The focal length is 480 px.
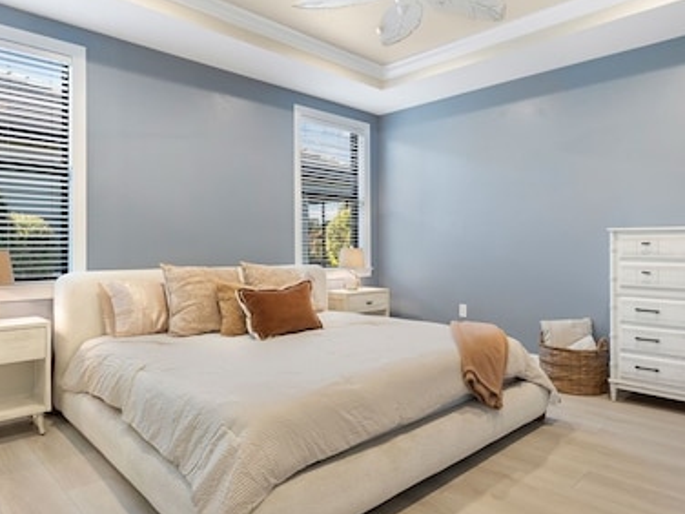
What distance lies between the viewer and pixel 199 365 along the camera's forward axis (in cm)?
228

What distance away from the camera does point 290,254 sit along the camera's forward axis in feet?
15.5

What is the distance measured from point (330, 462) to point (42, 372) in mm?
2077

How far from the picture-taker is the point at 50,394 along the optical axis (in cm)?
302

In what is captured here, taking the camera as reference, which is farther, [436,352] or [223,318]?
[223,318]

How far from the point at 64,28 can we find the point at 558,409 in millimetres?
4238

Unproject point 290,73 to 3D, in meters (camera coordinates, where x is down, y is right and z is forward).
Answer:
(-1.60, -0.44, 4.24)

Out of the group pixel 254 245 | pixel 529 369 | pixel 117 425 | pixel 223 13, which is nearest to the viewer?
pixel 117 425

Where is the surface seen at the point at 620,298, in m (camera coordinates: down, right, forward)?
(0.29, 1.97, 3.27)

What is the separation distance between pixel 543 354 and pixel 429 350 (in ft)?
5.99

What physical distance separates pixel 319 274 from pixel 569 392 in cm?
224

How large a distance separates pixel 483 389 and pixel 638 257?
166 cm

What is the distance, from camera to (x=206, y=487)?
1.60 m

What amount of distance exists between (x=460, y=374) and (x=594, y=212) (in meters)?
2.22

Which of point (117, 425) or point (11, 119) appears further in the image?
point (11, 119)

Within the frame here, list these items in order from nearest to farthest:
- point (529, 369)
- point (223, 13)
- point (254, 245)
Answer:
point (529, 369)
point (223, 13)
point (254, 245)

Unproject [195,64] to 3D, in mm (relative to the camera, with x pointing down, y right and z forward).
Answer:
(-1583, -1188, 4043)

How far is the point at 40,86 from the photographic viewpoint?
133 inches

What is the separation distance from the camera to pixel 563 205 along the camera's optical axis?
156 inches

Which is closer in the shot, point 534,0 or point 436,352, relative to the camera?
point 436,352

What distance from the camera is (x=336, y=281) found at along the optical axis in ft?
17.0

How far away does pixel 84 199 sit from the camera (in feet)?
11.5

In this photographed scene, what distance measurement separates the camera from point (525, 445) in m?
2.60
